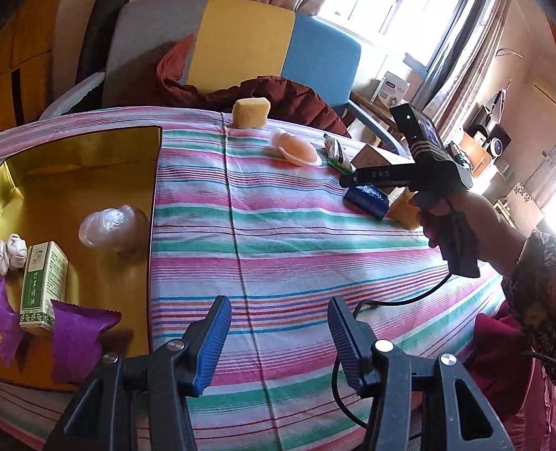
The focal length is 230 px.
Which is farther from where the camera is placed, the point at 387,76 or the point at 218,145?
the point at 387,76

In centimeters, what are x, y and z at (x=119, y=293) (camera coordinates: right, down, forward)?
(-13.2, 5.4, 15.3)

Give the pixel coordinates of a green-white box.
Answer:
(43, 281)

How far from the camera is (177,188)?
9.80 inches

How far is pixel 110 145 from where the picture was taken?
0.753 feet

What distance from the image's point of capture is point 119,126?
0.31 metres

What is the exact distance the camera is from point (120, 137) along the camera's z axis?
0.748 ft

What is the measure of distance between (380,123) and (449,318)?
3.712ft

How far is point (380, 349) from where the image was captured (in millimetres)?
69

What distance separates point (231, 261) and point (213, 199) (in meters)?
0.08

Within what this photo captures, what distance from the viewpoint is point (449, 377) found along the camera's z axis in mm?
48

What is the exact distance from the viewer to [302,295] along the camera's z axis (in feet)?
0.66

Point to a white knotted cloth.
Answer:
(9, 253)

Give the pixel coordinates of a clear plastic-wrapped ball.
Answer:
(107, 227)

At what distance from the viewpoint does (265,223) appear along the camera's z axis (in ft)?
0.83

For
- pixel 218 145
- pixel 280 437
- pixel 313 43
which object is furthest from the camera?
pixel 313 43

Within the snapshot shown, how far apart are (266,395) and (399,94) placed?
4.938ft

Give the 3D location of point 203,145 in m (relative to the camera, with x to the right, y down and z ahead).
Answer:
(-0.112, -0.123, 0.326)

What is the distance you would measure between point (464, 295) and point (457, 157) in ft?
5.95

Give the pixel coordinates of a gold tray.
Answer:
(77, 157)

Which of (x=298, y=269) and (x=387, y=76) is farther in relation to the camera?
(x=387, y=76)
